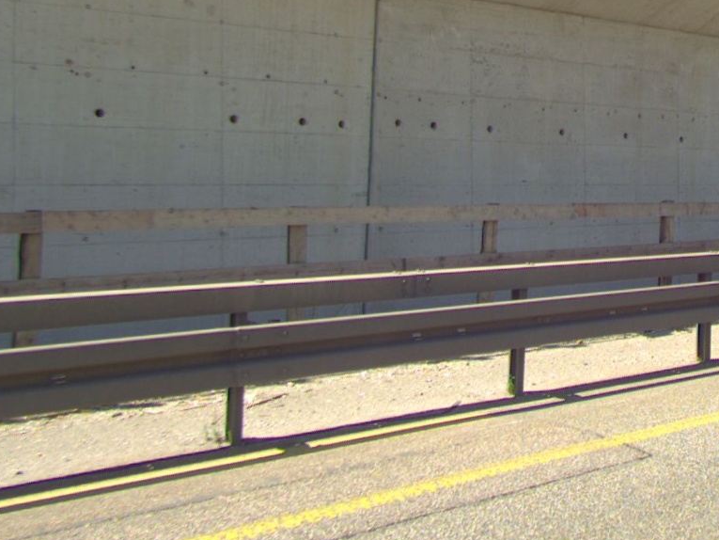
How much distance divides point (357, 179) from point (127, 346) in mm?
2716

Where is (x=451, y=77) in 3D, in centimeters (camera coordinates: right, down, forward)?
(103, -210, 1055)

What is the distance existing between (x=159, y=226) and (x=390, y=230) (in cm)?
330

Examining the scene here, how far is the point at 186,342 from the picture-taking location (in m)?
9.40

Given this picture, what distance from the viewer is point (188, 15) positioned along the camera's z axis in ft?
30.2

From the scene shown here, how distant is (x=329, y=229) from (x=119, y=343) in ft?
7.31

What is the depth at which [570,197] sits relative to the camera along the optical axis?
11.5 m

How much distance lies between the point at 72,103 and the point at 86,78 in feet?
0.83

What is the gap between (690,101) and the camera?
1241 cm

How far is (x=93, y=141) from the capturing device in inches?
351

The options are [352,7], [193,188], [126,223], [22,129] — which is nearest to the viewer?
[126,223]

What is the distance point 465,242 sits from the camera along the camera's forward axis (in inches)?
423

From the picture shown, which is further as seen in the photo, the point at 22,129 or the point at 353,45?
the point at 353,45

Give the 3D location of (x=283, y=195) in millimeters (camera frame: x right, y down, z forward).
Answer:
(-727, -728, 9747)

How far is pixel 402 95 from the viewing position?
10280mm

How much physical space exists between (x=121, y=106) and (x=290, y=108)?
1.60 meters

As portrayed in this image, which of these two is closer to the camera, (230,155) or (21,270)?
(21,270)

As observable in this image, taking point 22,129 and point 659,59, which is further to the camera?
point 659,59

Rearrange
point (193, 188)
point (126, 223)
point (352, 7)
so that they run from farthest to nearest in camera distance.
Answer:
point (352, 7), point (193, 188), point (126, 223)

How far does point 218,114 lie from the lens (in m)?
9.40

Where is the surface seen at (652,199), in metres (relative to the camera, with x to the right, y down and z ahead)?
(3.93, -0.88, 12.13)

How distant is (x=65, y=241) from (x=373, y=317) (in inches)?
122

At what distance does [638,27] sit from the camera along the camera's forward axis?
38.9ft
